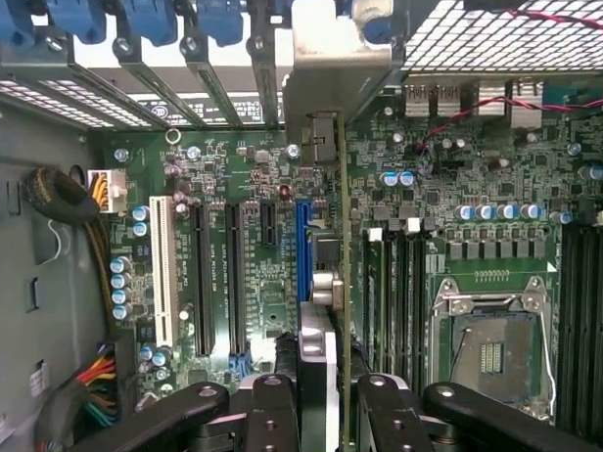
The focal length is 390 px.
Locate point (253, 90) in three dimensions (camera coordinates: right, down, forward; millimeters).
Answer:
(-19, -54, 155)

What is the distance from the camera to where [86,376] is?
0.618ft

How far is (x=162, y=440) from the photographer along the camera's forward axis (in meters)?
0.082

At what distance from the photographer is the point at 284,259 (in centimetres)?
23.1

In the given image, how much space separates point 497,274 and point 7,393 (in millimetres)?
257

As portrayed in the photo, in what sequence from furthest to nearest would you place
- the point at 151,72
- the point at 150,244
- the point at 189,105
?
the point at 150,244 → the point at 189,105 → the point at 151,72

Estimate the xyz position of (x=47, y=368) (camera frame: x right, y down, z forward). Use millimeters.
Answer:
(-119, 67, 177)

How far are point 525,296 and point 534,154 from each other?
0.087 m

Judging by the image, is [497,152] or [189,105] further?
[497,152]

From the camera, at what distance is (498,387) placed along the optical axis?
0.239m

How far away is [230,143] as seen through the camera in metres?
0.226

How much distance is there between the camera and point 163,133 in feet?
0.735

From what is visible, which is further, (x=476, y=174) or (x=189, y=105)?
(x=476, y=174)

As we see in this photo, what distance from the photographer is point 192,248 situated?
226mm

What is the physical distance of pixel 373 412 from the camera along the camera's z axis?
0.088m

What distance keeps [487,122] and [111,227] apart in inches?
8.93

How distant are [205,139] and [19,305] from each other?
0.407 ft

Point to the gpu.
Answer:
[341,285]
